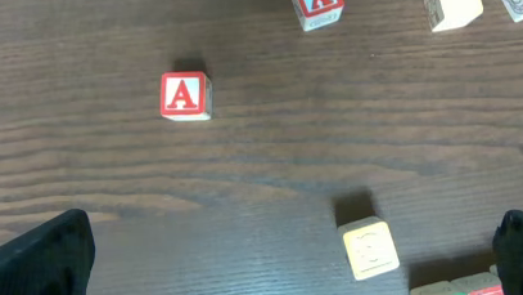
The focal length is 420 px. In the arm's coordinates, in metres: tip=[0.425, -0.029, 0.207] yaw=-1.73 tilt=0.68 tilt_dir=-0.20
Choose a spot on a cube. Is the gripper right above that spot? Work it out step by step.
Cube: at (183, 95)
Spot straight below the gripper: (280, 198)
Gap right in the image ≈ -0.068 m
Gap up in the image ≈ 0.068 m
Image right, in the arm's axes = (cos(yaw), sin(yaw)) = (cos(-1.73), sin(-1.73)) = (-0.159, -0.987)
Image up, in the arm's axes = (-sin(yaw), cos(yaw)) = (0.987, -0.159)
Move = gap right * image right + gap up * image up = -0.068 * (-0.159, -0.987) + 0.068 * (0.987, -0.159) = (0.078, 0.056) m
New position = tip + move = (0.425, -0.029) + (0.078, 0.056) = (0.503, 0.027) m
Distance to move = sqrt(0.078^2 + 0.056^2) = 0.096 m
Lined up (within 0.02 m)? 0.096 >= 0.02, so no
